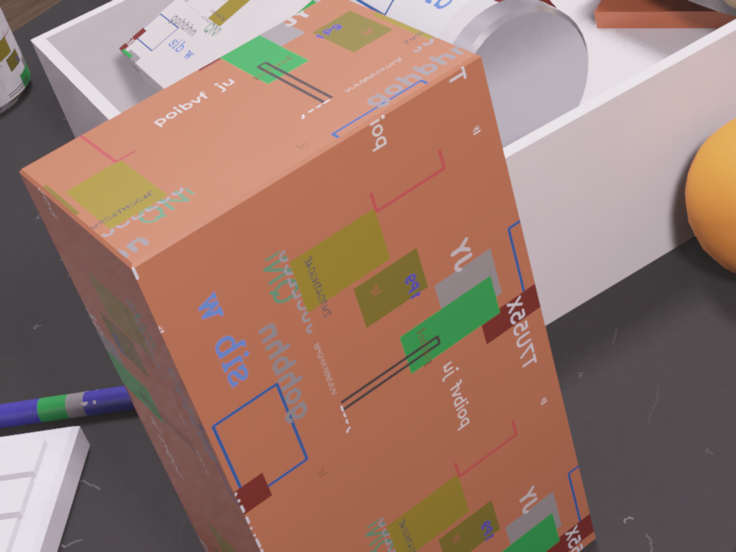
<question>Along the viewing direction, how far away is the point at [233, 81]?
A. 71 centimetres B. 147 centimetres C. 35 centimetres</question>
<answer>C.</answer>
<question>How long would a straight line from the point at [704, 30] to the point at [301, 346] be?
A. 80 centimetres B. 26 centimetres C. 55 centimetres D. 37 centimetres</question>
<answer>D.</answer>
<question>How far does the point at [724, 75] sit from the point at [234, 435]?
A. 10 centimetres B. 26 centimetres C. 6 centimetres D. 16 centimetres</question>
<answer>B.</answer>
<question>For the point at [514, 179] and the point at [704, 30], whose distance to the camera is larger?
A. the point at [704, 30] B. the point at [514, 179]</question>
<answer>A.</answer>
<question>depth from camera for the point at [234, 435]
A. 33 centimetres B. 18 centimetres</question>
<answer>A.</answer>
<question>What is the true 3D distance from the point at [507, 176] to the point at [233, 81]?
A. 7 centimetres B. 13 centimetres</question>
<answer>A.</answer>
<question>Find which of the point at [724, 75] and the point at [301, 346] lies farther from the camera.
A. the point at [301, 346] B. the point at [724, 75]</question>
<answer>B.</answer>
